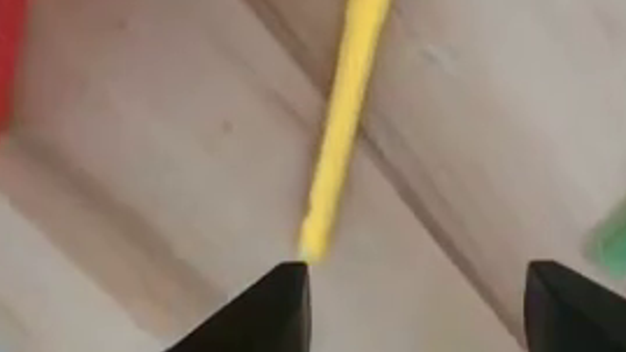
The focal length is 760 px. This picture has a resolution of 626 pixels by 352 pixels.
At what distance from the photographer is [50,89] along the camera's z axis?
0.218 m

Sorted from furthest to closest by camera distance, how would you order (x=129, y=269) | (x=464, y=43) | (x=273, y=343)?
(x=129, y=269)
(x=464, y=43)
(x=273, y=343)

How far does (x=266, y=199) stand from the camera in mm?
234

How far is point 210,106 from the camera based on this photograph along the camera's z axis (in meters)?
0.222

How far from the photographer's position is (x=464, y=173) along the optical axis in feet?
0.767

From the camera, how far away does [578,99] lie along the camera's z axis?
0.227 meters

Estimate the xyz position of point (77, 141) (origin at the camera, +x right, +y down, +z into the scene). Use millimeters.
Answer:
(-68, -10, 224)

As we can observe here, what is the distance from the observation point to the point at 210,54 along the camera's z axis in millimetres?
217

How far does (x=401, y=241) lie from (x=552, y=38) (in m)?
0.078

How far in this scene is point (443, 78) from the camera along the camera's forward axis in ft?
0.730

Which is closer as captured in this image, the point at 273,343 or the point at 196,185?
the point at 273,343

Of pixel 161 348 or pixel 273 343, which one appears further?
pixel 161 348

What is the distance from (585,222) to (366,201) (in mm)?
73

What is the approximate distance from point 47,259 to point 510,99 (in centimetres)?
15.0

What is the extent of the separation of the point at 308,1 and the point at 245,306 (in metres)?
0.139

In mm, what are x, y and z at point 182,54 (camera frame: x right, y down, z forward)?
(-37, -34, 217)

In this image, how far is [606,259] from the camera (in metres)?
0.247

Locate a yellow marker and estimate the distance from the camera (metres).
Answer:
[361, 10], 0.208 metres
